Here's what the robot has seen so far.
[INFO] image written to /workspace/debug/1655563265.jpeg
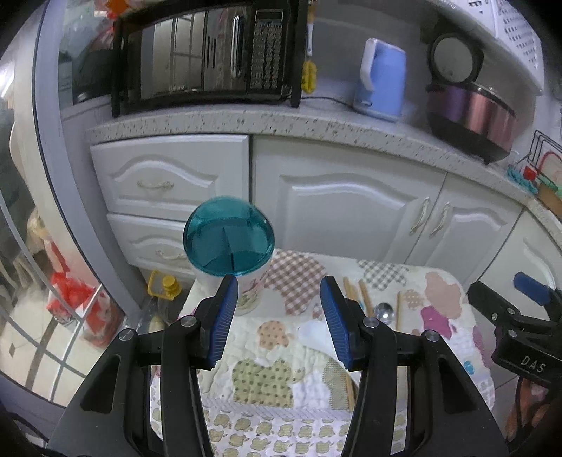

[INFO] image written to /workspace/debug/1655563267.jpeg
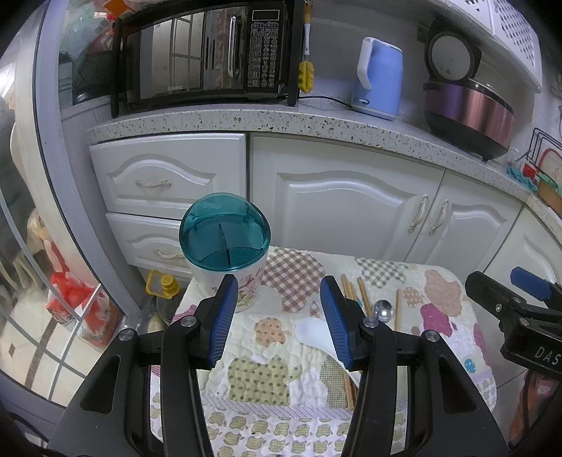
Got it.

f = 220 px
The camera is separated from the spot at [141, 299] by 76.6 cm.
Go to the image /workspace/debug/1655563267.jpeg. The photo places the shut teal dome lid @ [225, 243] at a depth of 31.2 cm.
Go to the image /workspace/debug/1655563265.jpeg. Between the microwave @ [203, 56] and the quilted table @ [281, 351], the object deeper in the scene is the microwave.
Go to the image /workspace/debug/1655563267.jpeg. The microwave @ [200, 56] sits 35.2 cm from the camera.
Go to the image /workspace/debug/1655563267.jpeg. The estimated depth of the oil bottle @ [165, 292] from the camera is 53.4 cm.
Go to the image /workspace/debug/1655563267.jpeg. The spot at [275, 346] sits 27.4 cm from the camera.
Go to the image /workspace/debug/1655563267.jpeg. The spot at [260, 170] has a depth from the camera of 43.1 cm.
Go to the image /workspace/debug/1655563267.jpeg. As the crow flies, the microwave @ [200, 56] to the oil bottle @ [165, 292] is 61.4 cm.
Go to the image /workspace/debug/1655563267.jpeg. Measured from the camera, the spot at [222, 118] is 34.9 cm away.
